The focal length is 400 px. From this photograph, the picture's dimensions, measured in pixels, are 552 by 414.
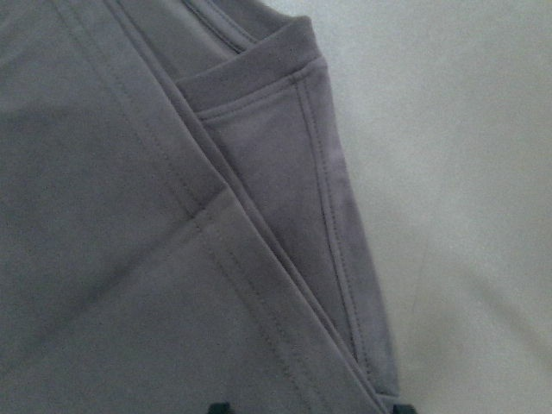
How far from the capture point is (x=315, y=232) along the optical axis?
0.16 metres

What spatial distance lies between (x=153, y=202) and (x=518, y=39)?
16.5cm

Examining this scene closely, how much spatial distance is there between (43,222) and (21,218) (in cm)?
1.0

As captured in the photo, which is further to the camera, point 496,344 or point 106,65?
point 106,65

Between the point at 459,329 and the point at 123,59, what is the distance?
17.7 centimetres

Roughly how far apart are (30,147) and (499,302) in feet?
0.67

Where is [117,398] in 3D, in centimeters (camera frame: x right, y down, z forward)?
(-6.4, 7.8, 16.0)

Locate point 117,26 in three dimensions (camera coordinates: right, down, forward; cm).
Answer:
(-7.0, -7.9, 17.4)

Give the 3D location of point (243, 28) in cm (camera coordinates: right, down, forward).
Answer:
(-1.4, -7.6, 16.9)

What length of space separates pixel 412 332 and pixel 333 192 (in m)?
0.06

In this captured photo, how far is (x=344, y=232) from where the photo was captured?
0.524ft

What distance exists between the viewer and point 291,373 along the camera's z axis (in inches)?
6.09

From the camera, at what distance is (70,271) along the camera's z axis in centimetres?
16.7

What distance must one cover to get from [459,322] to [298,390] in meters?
0.07

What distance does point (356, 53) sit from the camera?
16.7cm

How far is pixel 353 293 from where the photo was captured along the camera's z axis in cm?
15.7

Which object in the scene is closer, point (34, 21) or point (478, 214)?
point (478, 214)

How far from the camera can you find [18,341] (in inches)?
6.51

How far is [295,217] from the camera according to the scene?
0.529ft

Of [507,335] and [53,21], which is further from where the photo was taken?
[53,21]

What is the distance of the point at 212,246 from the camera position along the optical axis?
0.533 feet
